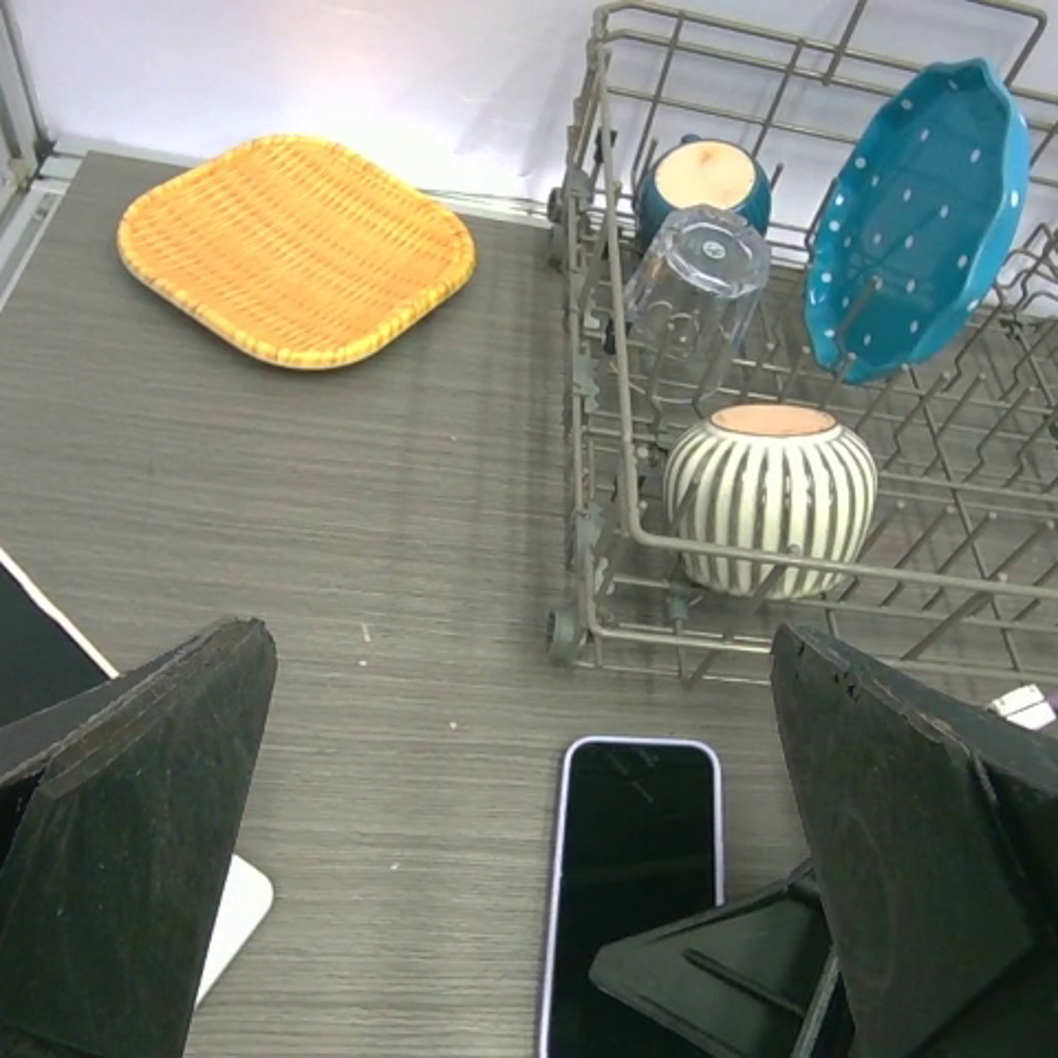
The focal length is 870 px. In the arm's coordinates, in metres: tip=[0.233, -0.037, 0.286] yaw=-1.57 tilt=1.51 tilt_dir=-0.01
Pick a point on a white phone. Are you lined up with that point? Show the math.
White phone: pixel (638, 847)
Going straight down, the gripper lands at: (404, 950)
Error right in the picture: about 0.103 m
Error up in the picture: about 0.045 m
Picture right, in the arm's axes = (cos(yaw), sin(yaw)) = (cos(-1.57), sin(-1.57)) = (0.001, -1.000)
Picture up, in the arm's axes = (-sin(yaw), cos(yaw)) = (1.000, 0.001)
Move = error right * picture right + error up * picture up = 0.103 * (0.001, -1.000) + 0.045 * (1.000, 0.001) = (0.045, -0.103) m
New position = tip + move = (0.233, -0.037) + (0.045, -0.103) = (0.278, -0.140) m
Length of the move = sqrt(0.045^2 + (-0.103)^2) = 0.112 m
Lined up (within 0.02 m)? 0.112 >= 0.02, so no
